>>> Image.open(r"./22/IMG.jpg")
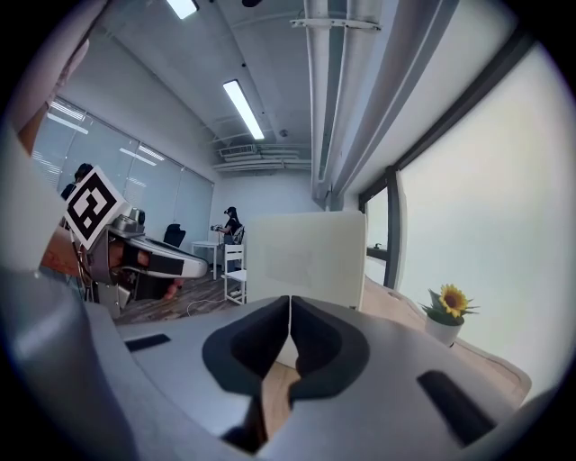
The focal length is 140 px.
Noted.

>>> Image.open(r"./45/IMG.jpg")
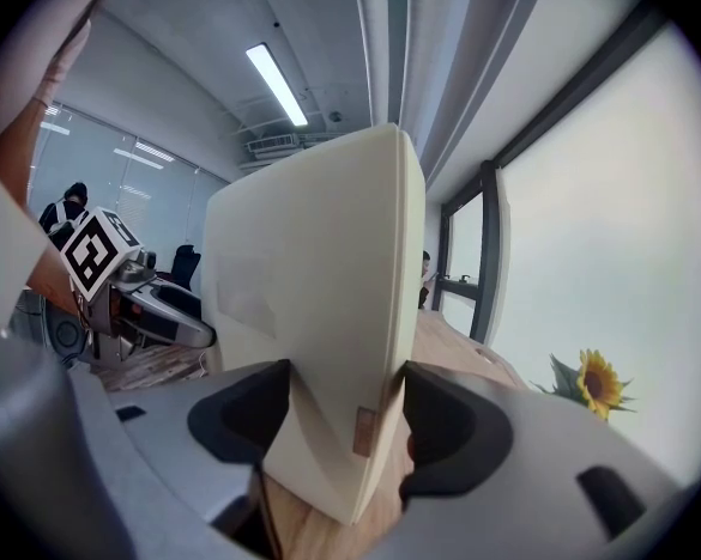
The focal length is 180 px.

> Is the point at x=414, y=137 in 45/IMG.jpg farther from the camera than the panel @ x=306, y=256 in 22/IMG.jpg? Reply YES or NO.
YES
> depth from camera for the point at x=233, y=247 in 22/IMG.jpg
approx. 6.5 feet
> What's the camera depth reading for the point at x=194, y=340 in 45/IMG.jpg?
approx. 0.5 feet
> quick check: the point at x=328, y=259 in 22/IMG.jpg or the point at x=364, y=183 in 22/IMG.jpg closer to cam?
the point at x=328, y=259 in 22/IMG.jpg
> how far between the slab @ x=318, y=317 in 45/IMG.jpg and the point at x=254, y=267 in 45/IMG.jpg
approx. 0.2 feet
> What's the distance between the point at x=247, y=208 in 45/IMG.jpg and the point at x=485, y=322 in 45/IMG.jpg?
approx. 4.3 feet
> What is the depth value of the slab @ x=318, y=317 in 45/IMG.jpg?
approx. 0.3 feet
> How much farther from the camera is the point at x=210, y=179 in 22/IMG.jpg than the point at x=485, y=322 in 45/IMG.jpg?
7.3 feet
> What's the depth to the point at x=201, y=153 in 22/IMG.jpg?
approx. 8.9 feet
